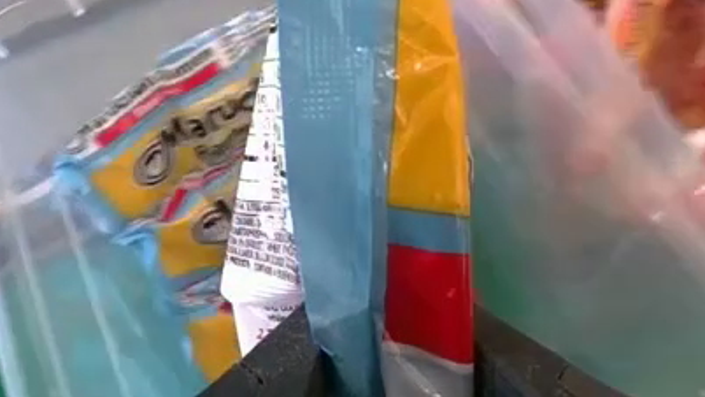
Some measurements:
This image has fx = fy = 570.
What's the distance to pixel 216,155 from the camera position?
25.8 cm.
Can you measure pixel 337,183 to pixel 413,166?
1.1 cm.
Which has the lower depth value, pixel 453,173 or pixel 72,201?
Pixel 453,173.
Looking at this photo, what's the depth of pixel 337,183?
7.9 cm.
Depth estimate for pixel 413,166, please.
7.7 cm.
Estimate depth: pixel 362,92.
7.8 cm.
